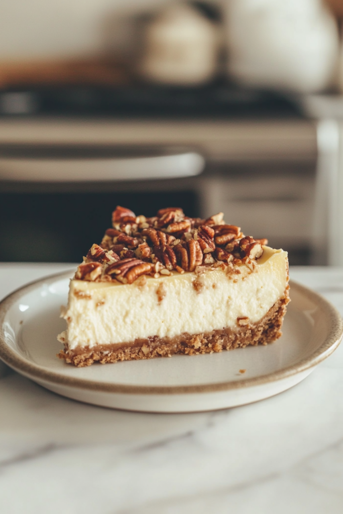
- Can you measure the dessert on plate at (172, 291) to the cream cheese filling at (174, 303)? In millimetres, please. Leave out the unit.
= 7
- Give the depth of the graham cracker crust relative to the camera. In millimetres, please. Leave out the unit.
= 384
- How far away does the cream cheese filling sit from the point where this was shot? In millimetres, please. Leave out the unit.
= 380
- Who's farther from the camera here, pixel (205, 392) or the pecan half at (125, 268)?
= pecan half at (125, 268)
